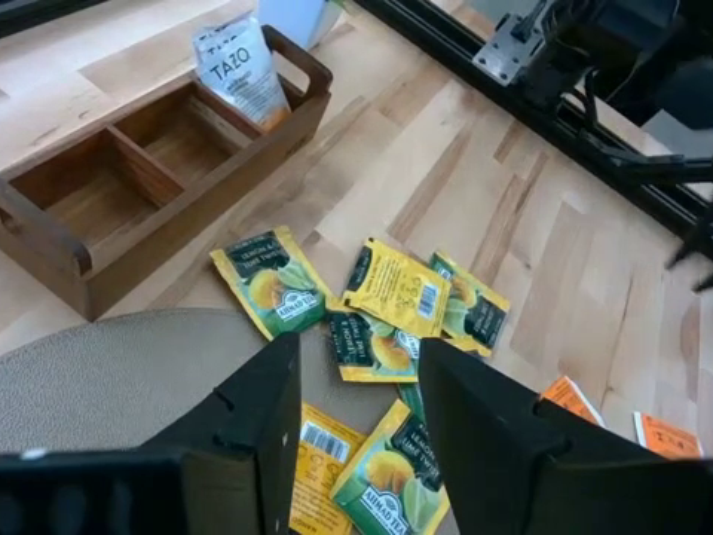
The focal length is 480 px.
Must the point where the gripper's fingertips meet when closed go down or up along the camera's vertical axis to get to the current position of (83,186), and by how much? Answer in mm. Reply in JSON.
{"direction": "up", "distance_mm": 72}

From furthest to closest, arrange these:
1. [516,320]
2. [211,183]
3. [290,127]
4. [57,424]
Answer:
[516,320], [290,127], [211,183], [57,424]

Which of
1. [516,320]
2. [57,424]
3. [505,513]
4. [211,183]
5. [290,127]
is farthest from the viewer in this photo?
[516,320]

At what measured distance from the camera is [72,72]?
13.85 inches

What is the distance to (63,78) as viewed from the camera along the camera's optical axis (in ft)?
1.134

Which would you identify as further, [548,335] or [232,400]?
[548,335]

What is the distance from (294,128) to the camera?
359 mm

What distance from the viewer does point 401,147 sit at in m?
0.460

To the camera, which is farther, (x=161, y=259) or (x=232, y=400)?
(x=161, y=259)

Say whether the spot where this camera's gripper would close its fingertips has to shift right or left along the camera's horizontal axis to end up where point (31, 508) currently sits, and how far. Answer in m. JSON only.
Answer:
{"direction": "left", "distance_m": 0.027}

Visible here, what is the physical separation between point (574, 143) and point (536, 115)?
5.3cm

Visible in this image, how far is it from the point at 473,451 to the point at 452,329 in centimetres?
28.6

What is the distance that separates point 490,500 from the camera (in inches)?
2.93

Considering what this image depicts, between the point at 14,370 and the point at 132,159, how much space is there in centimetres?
13.6

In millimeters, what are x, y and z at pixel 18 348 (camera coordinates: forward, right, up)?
(241, -179, -43)

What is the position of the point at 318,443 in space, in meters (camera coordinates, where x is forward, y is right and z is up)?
(0.276, -0.022, -0.102)

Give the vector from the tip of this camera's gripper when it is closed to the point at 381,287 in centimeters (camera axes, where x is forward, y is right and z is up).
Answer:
(24.0, 1.5, 0.6)

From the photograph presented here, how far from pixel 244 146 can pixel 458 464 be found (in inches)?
11.89

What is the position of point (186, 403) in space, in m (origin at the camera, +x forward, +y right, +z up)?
(0.262, -0.095, -0.076)

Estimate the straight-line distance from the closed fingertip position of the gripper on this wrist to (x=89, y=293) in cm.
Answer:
19.3

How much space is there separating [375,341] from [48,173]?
22.3 cm

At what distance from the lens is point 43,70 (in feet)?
1.122

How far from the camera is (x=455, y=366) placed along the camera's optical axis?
0.090 m

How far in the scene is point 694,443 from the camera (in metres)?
0.403

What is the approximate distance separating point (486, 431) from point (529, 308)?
1.182ft

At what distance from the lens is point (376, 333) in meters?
0.328

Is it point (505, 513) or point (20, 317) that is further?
point (20, 317)
